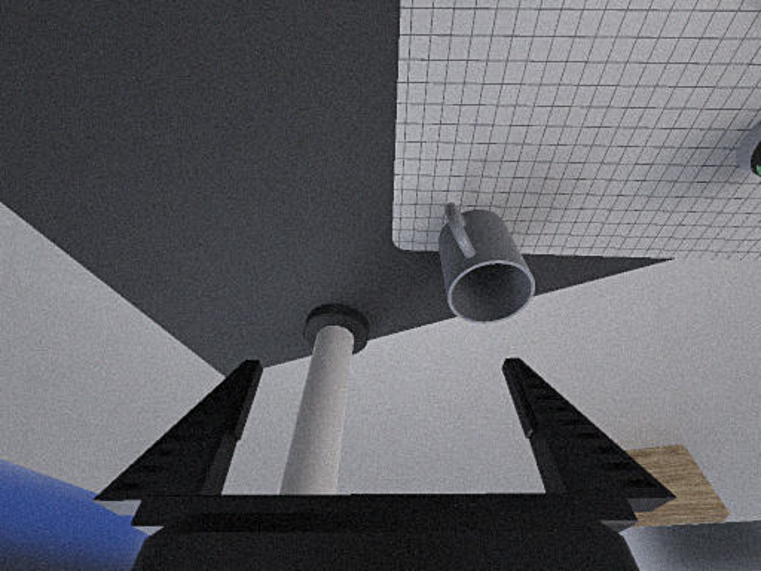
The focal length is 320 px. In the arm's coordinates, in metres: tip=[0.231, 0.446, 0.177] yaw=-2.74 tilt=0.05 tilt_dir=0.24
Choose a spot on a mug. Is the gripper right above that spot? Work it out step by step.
Mug: pixel (485, 283)
Going straight down, the gripper lands at: (392, 153)
Error right in the image ≈ 0.102 m
Error up in the image ≈ -0.124 m
Image right, in the arm's axes = (cos(yaw), sin(yaw)) = (cos(-2.74), sin(-2.74)) = (-0.920, -0.391)
Image up, in the arm's axes = (-sin(yaw), cos(yaw)) = (0.391, -0.920)
Move = error right × image right + error up × image up = 0.102 × (-0.920, -0.391) + (-0.124) × (0.391, -0.920) = (-0.142, 0.074) m
Target = tip + move = (0.231, 0.446) + (-0.142, 0.074) = (0.089, 0.520) m
Length of the move = √((-0.142)² + 0.074²) = 0.160 m
Lined up (within 0.02 m)? 0.160 ≥ 0.02, so no
